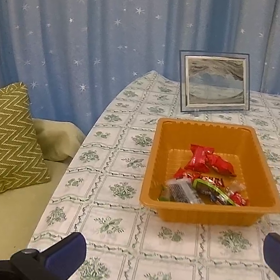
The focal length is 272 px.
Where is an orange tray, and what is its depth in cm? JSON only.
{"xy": [211, 214], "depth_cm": 39.9}
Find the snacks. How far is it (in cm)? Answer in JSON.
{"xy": [204, 177], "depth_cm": 49.4}
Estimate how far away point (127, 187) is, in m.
0.492
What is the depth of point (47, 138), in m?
1.015
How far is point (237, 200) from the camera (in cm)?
45.3
